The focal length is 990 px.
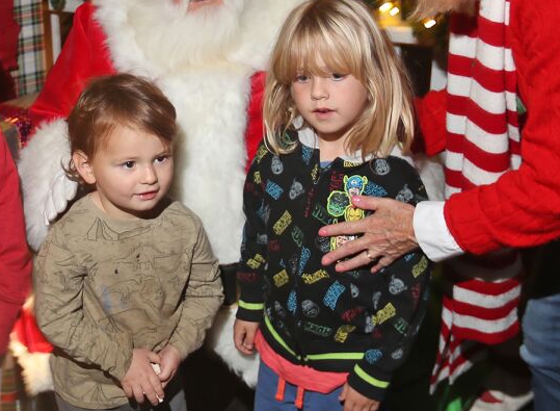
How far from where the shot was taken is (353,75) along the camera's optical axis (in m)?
2.11

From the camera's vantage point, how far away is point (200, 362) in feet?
11.5

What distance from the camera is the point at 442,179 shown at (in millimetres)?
2703

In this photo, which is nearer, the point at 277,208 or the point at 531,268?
the point at 277,208

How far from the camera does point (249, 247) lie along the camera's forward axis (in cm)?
235

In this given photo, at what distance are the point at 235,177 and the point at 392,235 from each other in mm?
690

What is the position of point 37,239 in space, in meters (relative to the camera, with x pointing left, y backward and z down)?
(0.66, -2.68, 0.09)

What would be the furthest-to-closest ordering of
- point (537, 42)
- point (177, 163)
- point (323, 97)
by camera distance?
point (177, 163) > point (323, 97) > point (537, 42)

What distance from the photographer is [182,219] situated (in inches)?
89.6

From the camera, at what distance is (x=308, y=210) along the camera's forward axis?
2189 millimetres

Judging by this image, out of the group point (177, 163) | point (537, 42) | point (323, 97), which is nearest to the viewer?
point (537, 42)

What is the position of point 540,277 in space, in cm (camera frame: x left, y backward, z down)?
(-60, -235, 17)

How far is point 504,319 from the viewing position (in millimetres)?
2746

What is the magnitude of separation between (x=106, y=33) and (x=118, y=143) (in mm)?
672

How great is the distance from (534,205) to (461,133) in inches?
22.5

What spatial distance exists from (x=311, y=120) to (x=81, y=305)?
668 mm

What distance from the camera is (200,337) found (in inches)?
92.6

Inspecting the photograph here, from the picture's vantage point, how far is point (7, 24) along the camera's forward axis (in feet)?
10.8

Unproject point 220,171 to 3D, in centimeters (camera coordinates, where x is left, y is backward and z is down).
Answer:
(16, -263, -9)

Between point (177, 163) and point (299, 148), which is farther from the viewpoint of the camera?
point (177, 163)

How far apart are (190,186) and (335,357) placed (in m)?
0.66

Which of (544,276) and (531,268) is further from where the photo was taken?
(531,268)

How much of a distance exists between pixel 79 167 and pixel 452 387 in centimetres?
154
